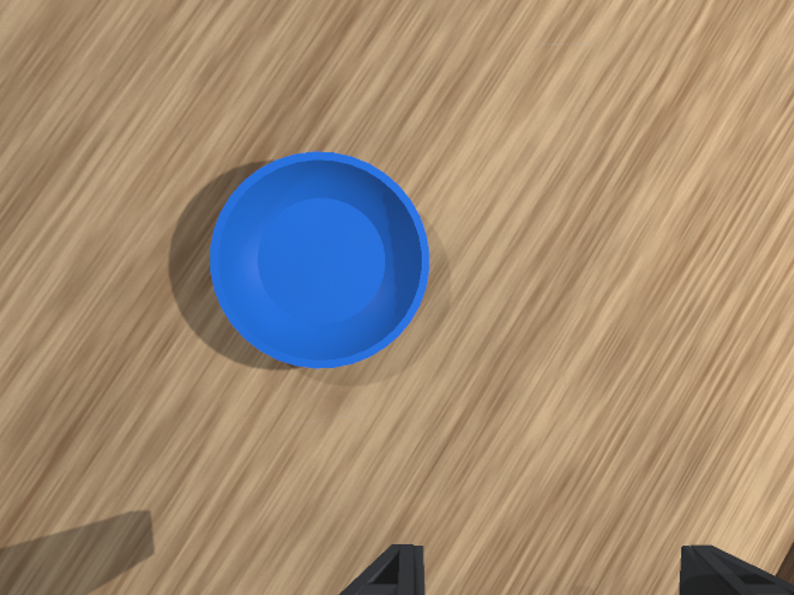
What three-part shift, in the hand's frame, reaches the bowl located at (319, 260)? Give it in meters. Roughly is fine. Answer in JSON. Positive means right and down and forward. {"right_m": -0.06, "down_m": -0.06, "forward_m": 0.11}
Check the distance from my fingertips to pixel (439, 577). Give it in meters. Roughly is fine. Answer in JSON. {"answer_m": 0.14}
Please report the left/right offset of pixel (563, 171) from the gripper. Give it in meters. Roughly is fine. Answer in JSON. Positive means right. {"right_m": 0.04}
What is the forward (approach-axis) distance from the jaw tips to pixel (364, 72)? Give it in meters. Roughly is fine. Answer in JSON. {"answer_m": 0.12}
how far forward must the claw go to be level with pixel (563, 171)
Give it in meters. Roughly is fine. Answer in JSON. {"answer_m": 0.14}
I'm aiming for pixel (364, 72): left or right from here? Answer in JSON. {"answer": "left"}
